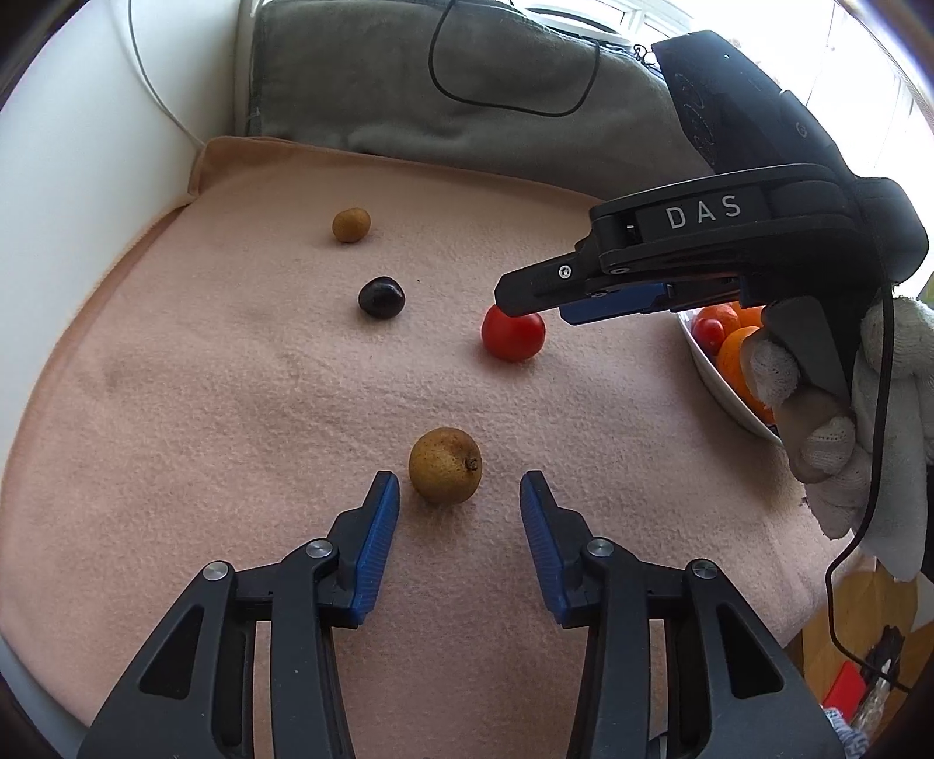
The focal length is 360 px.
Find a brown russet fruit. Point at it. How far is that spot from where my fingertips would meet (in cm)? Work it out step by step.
Where the fingertips would meet: pixel (460, 480), depth: about 13.1 cm
Brown russet fruit: pixel (445, 466), depth: about 11.7 cm
Ahead = object depth - fingertip depth = 11.7 - 13.1 = -1.4 cm
Right of the fingertips: about -0.5 cm
Down from the fingertips: about -0.9 cm
Total distance = sqrt(ahead^2 + right^2 + down^2) = sqrt((-1.4)^2 + (-0.5)^2 + (-0.9)^2) = 1.7 cm
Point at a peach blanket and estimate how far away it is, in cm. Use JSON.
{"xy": [234, 438], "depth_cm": 12.5}
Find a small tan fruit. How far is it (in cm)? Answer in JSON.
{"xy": [352, 225], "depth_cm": 21.6}
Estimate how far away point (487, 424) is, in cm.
15.7
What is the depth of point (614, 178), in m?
0.315
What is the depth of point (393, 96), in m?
0.258
